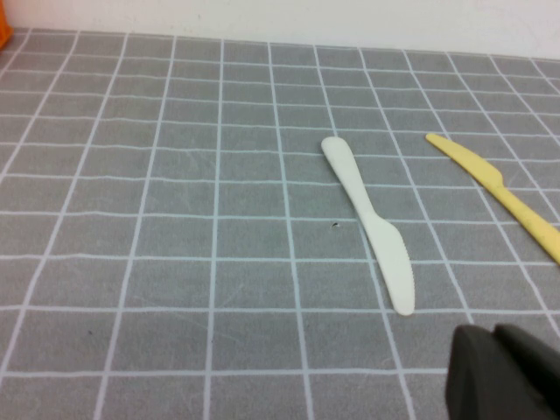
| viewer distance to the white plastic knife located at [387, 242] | 13.7 in |
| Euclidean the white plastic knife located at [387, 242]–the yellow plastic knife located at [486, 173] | 4.8 in |
